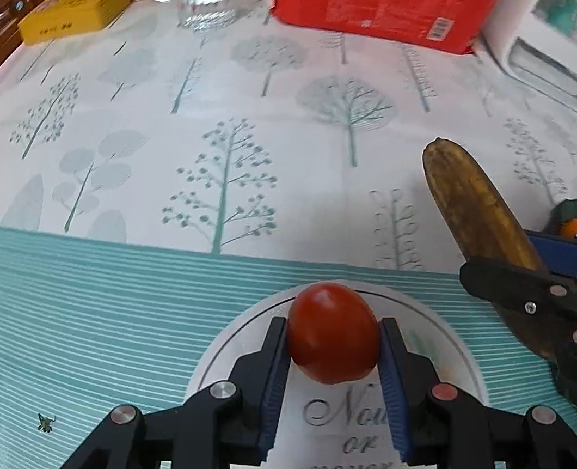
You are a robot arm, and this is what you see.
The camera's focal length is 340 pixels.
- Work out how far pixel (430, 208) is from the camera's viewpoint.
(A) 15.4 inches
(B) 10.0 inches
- B
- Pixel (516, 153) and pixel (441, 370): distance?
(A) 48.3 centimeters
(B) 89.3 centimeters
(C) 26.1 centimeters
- C
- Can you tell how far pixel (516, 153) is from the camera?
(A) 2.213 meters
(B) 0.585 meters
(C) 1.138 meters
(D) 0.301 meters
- D
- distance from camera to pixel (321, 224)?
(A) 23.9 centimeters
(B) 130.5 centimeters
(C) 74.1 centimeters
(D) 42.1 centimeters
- A
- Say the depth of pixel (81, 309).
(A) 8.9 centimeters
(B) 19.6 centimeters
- B
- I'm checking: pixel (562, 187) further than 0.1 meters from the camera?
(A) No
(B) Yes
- B
